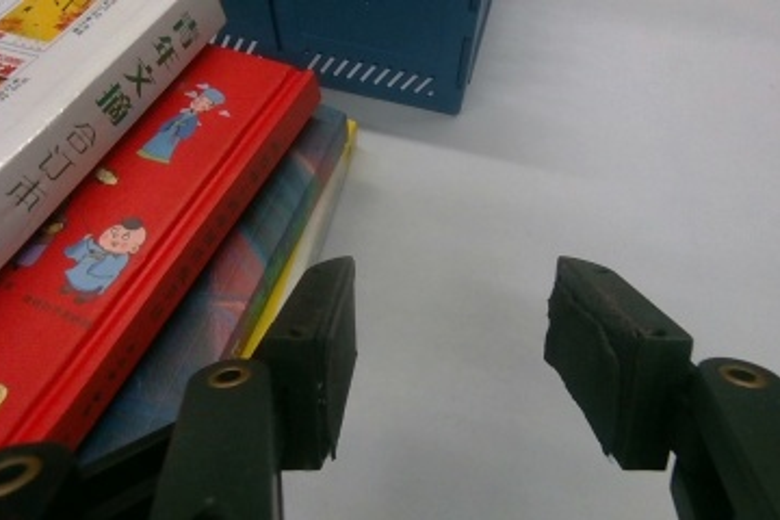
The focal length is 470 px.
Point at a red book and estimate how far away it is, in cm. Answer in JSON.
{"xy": [59, 328], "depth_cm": 10.9}
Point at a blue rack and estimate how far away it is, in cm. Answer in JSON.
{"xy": [386, 48], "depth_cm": 19.7}
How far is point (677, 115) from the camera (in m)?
0.227
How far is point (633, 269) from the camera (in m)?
0.182
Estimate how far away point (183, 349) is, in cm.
12.3
